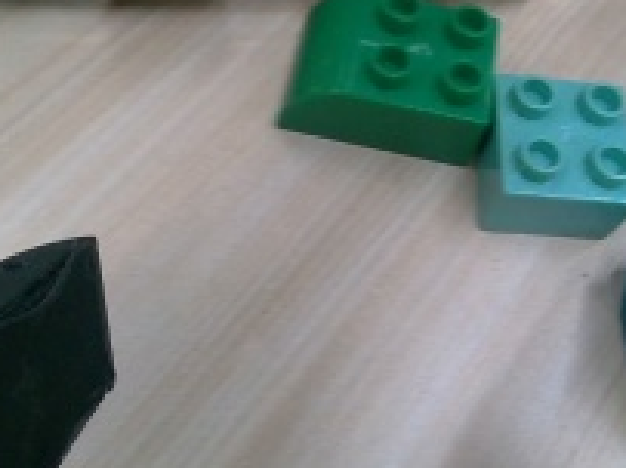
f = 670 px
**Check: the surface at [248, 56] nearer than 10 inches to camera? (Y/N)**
Y

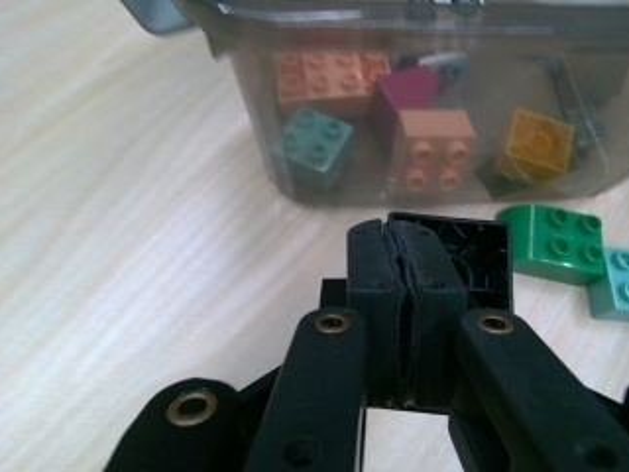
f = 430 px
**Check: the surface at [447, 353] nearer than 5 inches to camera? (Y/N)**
Y

